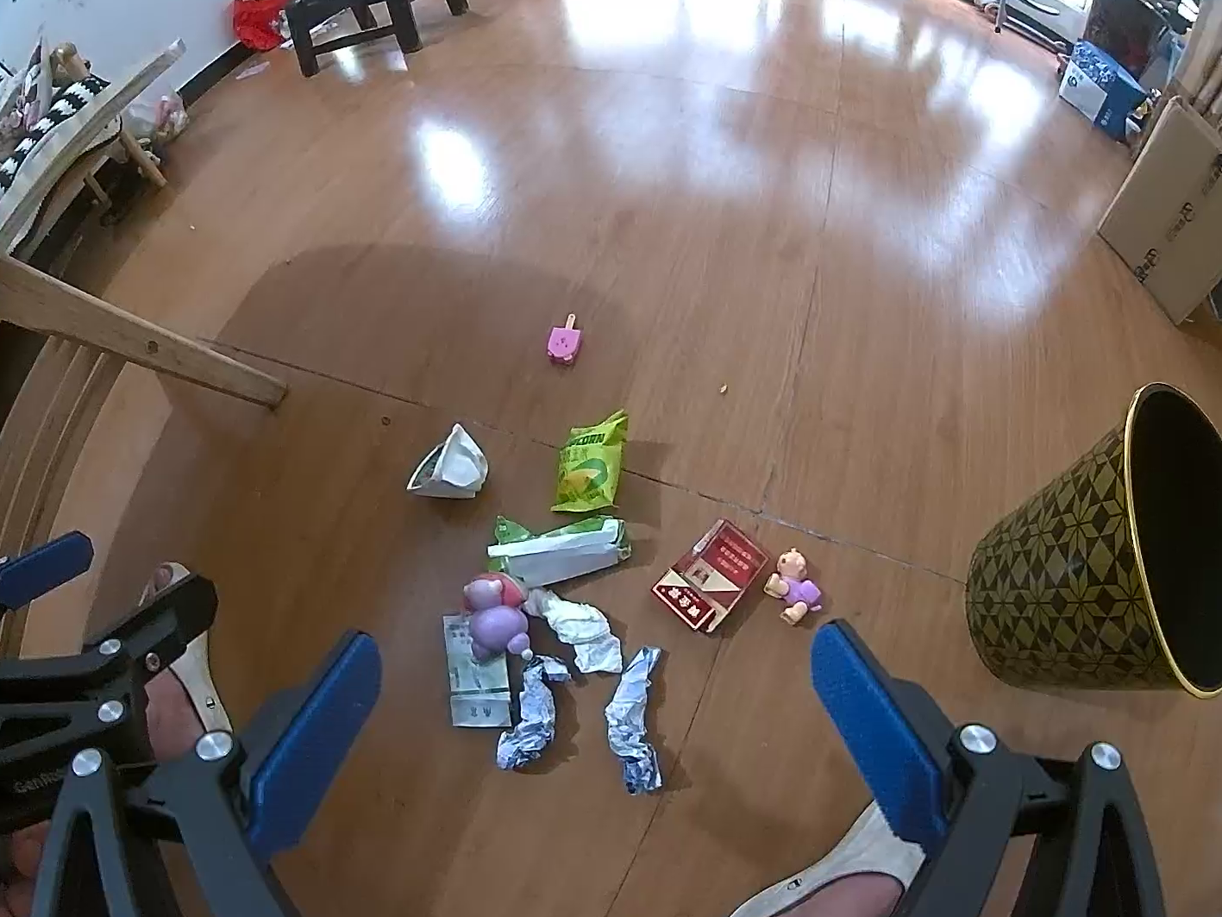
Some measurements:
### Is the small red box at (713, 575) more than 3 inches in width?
no

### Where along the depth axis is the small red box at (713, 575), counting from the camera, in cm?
Somewhere near 45.4 centimetres.

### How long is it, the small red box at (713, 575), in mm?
close to 93 millimetres

